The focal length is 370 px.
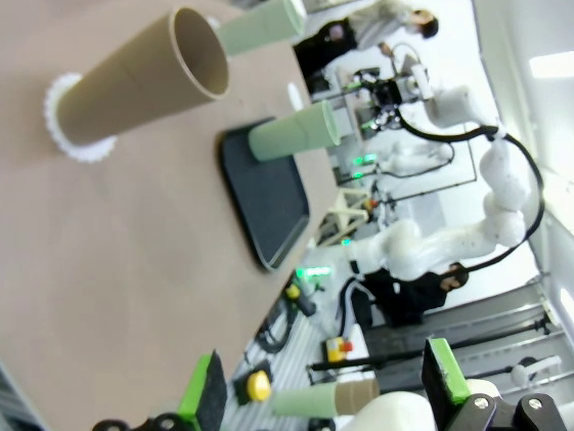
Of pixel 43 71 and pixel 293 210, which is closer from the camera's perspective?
pixel 43 71

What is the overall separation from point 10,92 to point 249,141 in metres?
0.48

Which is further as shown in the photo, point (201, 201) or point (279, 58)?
point (279, 58)

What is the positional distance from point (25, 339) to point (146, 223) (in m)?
0.20

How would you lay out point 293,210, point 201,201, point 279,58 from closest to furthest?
point 201,201, point 293,210, point 279,58

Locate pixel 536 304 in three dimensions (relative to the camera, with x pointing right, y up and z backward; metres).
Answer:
(2.984, -1.057, -3.665)

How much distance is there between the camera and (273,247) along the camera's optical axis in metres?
0.70

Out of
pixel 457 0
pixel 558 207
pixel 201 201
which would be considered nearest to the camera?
pixel 201 201

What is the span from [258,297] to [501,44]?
3.93 meters

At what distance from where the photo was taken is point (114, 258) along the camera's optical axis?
34.7 cm

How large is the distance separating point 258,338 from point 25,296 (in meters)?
0.67

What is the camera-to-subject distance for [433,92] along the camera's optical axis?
76.9 cm

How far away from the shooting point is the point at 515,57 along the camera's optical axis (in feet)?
10.40

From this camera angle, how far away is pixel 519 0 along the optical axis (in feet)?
8.49

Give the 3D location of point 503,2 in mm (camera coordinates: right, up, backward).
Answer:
(2189, 2173, -2880)

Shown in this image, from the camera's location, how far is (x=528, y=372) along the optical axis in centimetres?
125.0

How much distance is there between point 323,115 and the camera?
2.077 ft

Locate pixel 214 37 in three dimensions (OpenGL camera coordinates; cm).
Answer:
(-6.6, 16.2, -30.8)

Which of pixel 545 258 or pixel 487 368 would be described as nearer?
pixel 487 368

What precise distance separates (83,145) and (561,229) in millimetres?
4395

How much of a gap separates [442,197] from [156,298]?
3.16 m

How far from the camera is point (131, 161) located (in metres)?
0.40

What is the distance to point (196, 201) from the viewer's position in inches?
20.00
